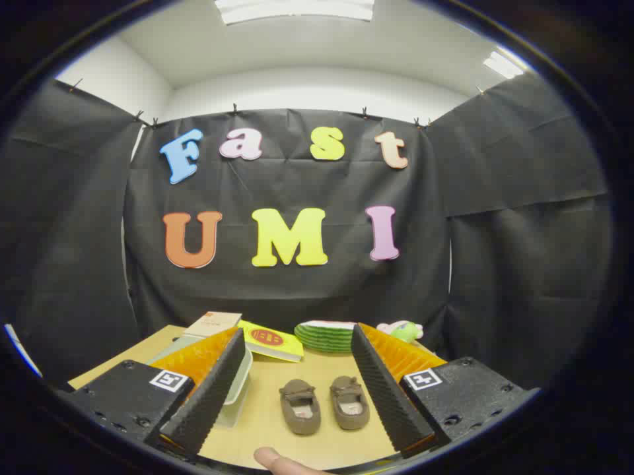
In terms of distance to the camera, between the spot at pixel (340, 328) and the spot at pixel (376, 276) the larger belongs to the spot at pixel (376, 276).
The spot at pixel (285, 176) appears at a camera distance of 104 centimeters.
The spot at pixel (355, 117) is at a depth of 113 centimeters.
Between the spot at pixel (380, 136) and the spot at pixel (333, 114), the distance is 33 centimeters.
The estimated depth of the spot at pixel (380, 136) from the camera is 110 centimeters.
